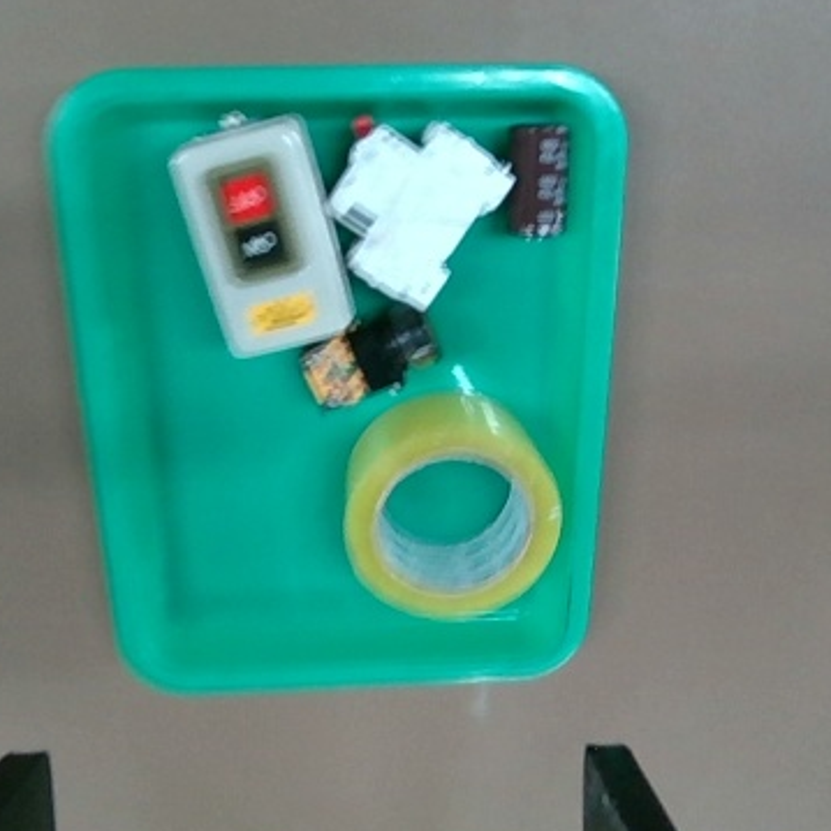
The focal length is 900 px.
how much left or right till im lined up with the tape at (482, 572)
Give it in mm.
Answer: Should be 65 mm to the right.
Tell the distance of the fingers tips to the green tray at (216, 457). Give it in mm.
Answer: About 334 mm from the green tray at (216, 457).
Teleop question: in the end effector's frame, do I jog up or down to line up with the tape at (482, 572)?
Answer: Move down.
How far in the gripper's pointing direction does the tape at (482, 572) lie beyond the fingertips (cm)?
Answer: 32 cm forward.
